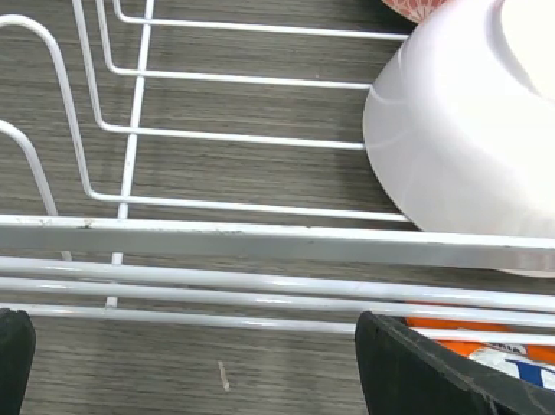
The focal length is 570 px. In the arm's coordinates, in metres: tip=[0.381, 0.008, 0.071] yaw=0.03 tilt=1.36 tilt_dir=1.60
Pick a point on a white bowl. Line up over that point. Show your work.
White bowl: pixel (516, 113)
Spot straight below the gripper: (194, 386)
Gap right in the image ≈ 0.096 m
Gap up in the image ≈ 0.060 m
Image right, in the arm's axes = (cos(yaw), sin(yaw)) = (cos(0.03), sin(0.03)) = (1.000, 0.030)
Image up, in the arm's axes = (-sin(yaw), cos(yaw)) = (-0.030, 1.000)
Move = gap right · image right + gap up · image up = 0.096 · (1.000, 0.030) + 0.060 · (-0.030, 1.000) = (0.094, 0.063) m
Target = tip + move = (0.381, 0.008) + (0.094, 0.063) = (0.475, 0.071) m
Length of the move = √(0.094² + 0.063²) = 0.113 m
Lined up before the move (within 0.02 m)? 0.113 ≥ 0.02, so no
